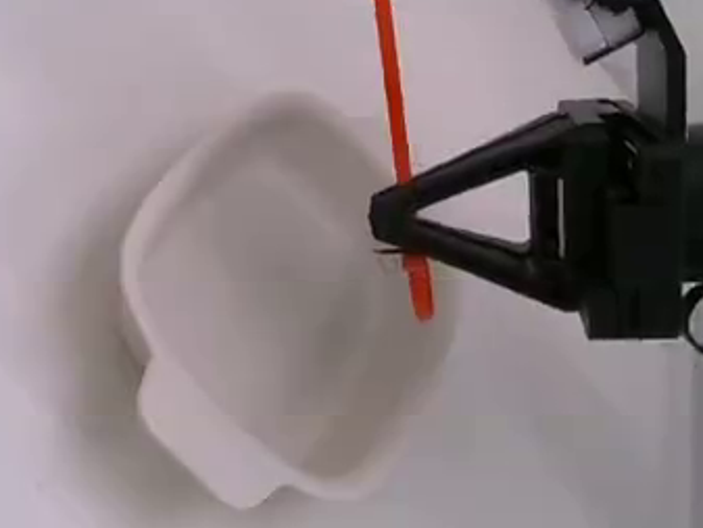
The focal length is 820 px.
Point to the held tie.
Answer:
[376, 7]

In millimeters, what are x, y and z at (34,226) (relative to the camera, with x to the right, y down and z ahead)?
(-125, -15, 316)

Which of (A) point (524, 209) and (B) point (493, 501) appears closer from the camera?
(B) point (493, 501)

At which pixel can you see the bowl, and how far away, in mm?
(249, 343), 360 mm

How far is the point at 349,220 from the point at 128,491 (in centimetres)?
19.2

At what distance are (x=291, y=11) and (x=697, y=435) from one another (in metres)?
0.42

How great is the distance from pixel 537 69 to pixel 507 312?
1.055 ft

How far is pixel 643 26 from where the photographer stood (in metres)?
0.26

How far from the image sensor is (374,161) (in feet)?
1.39

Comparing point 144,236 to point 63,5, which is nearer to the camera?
point 144,236

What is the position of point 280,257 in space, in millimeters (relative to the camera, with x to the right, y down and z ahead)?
(-35, -3, 397)

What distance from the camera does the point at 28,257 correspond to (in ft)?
1.01

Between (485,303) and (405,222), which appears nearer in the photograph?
(405,222)

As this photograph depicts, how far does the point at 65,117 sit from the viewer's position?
351mm

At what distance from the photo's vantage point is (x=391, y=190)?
30.3 centimetres

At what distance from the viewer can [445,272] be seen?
16.72 inches

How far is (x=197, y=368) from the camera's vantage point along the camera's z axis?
335mm

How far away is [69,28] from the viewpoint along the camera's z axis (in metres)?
0.38
